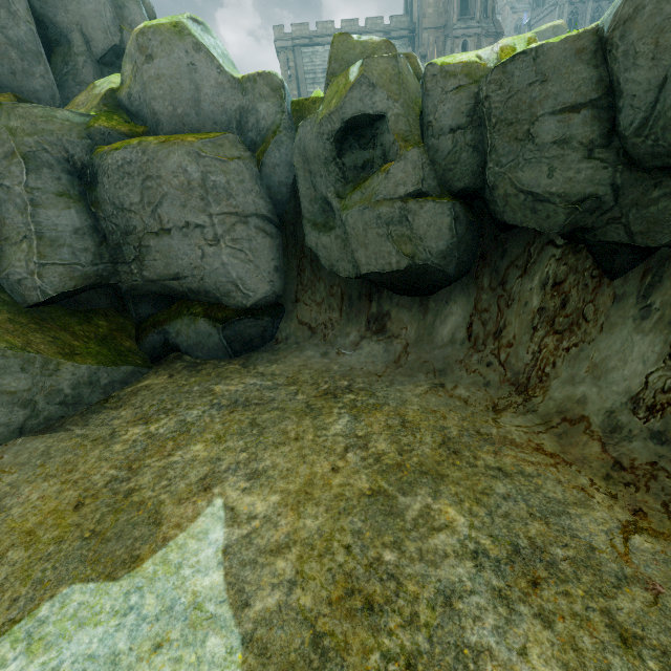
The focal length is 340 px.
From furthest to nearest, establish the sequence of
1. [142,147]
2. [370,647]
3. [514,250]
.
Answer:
[142,147] → [514,250] → [370,647]

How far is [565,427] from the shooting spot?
579cm

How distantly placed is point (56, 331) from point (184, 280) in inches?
132

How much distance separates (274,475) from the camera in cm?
564

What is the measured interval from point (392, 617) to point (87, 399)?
8.27m

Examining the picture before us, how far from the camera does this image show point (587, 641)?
3.30 metres

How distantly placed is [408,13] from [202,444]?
2269 inches

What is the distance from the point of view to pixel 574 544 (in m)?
4.15

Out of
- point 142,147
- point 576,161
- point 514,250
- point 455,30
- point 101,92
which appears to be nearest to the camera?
point 576,161

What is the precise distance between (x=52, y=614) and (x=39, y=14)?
58.8 ft

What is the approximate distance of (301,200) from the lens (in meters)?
9.29

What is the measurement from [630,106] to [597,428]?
15.3 feet

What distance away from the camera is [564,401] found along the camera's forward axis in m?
6.01

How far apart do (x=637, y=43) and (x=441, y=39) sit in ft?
161

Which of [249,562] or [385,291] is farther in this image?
[385,291]

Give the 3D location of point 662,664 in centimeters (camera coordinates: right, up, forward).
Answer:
(302, -304, 310)

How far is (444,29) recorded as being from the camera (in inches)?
1570

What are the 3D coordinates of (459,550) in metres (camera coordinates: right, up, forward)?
(1.56, -2.71, 4.21)

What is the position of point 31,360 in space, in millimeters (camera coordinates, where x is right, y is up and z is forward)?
(-6764, -549, 7477)

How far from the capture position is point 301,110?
1027cm

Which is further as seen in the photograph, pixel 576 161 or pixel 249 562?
pixel 576 161

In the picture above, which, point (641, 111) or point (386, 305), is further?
point (386, 305)

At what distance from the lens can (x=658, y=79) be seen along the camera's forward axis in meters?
4.05
